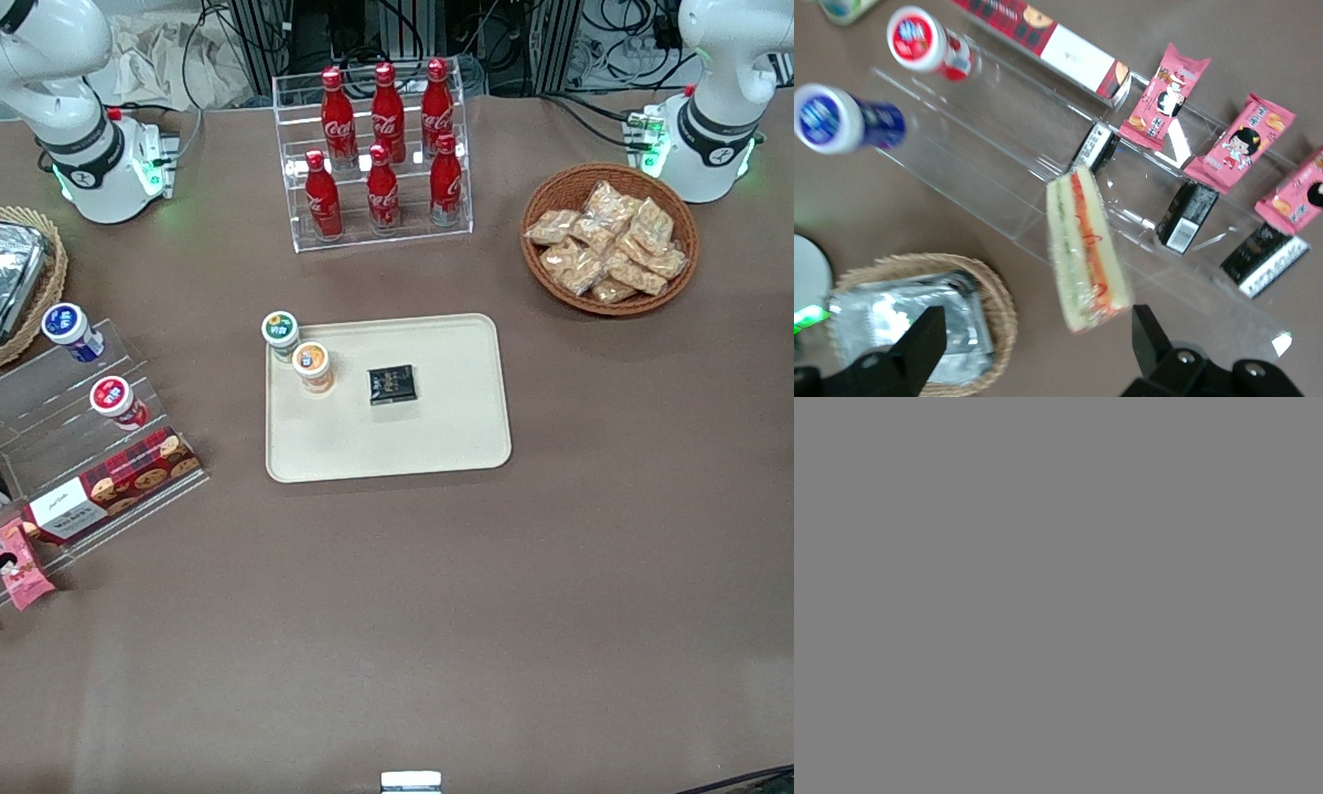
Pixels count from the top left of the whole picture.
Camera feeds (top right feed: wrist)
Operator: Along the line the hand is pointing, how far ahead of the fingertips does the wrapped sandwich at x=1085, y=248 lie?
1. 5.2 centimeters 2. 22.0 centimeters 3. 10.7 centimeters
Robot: 3
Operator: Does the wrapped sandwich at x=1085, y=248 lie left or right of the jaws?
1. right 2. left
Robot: 1
